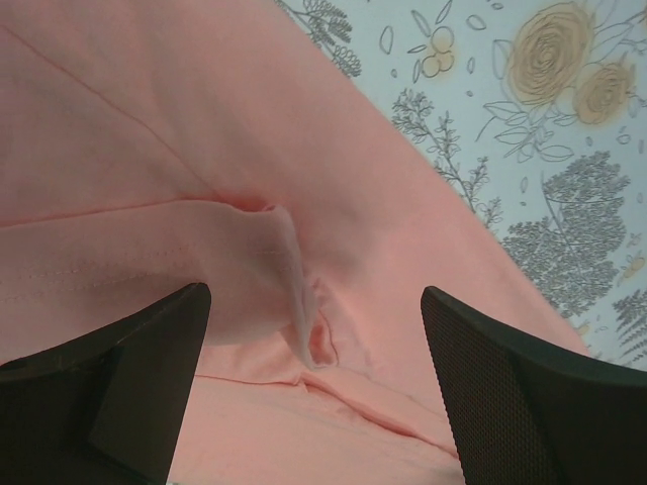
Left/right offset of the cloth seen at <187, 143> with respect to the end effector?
1.8 in left
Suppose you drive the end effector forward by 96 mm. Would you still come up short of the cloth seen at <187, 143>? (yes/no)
No
